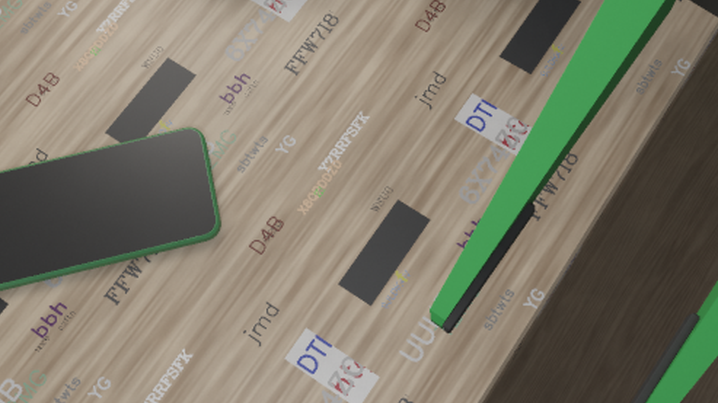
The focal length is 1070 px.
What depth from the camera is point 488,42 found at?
0.686 meters

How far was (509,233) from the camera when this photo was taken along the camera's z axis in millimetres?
255

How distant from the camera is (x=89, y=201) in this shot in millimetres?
659

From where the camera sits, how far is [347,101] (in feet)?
2.228

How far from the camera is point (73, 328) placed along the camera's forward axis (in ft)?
2.105

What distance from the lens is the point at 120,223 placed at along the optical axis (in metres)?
0.653

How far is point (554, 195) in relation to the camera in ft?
2.123
